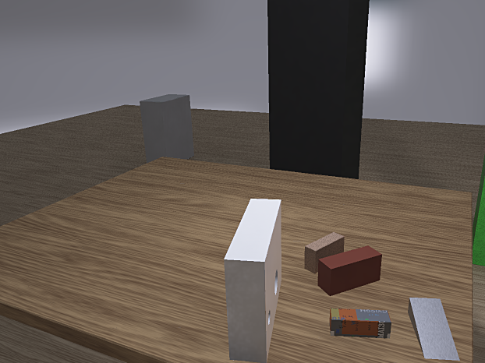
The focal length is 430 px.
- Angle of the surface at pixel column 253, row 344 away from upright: 0°
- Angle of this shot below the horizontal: 19°
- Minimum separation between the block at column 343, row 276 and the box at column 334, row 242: 3.2 cm
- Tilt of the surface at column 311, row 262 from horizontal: 90°
